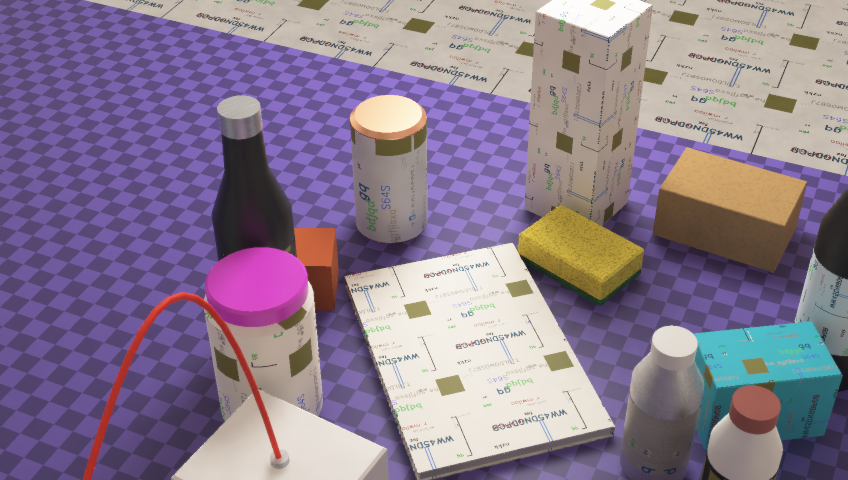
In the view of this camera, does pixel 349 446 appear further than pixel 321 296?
No

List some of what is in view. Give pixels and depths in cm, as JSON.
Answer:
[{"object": "jar", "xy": [264, 329], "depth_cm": 82.3}, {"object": "bottle", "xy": [746, 438], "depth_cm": 75.5}]

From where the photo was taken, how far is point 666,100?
2554mm

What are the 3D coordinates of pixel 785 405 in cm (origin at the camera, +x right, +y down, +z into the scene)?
(26.4, 12.1, 86.9)

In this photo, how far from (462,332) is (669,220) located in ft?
0.754

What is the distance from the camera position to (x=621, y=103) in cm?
101.8

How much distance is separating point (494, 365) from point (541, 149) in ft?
0.724

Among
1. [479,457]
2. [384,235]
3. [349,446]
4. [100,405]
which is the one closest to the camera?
[349,446]

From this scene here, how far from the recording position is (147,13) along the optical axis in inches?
112.79

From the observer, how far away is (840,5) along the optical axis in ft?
9.419

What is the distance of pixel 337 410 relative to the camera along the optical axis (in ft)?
3.025

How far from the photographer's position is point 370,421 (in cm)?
91.3

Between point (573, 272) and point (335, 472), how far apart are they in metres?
0.319

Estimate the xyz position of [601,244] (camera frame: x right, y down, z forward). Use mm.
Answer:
(153, 4, 1029)

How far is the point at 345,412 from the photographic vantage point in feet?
3.020

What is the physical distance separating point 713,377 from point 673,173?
26.5 cm

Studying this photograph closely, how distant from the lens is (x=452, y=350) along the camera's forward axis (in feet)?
3.134

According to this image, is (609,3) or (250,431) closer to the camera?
(250,431)
